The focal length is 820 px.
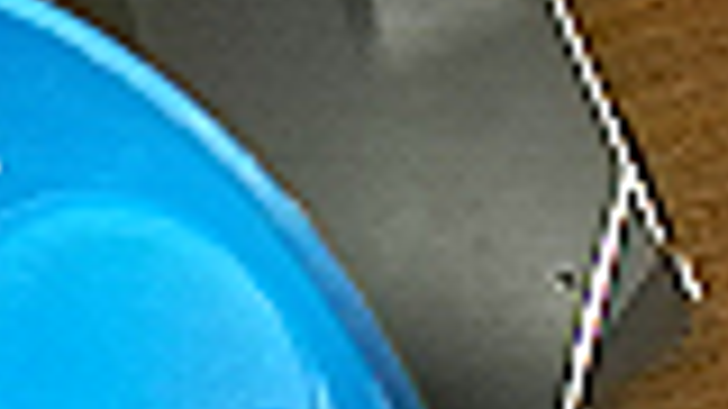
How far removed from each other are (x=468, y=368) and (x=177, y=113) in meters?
0.315

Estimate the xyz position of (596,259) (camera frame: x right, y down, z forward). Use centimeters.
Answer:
(10.7, 2.6, 40.4)

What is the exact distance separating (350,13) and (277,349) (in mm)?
323

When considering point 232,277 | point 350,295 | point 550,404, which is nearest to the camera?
point 350,295

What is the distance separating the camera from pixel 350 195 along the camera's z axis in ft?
1.437

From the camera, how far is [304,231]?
102mm

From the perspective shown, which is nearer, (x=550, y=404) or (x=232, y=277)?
(x=232, y=277)

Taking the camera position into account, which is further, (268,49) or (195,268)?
(268,49)

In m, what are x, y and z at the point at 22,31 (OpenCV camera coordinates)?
(-0.050, -0.026, 0.116)

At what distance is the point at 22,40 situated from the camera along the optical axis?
119 mm

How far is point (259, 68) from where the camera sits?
0.463 meters

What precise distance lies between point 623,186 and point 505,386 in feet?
0.364

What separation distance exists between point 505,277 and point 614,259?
1.97 inches

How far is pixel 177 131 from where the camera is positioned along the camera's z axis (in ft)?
0.404

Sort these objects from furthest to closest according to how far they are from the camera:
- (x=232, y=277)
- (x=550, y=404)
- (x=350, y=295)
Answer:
(x=550, y=404) → (x=232, y=277) → (x=350, y=295)

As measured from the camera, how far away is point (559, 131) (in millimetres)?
422

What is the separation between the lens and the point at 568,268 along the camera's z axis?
15.98 inches

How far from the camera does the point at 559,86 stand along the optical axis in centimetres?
42.7

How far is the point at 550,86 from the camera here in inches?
16.83

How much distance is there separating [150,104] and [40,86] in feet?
0.081

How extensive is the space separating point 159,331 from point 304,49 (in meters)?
0.314

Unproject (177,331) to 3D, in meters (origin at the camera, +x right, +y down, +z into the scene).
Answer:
(-0.038, 0.026, 0.166)

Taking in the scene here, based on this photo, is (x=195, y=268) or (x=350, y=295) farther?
(x=195, y=268)
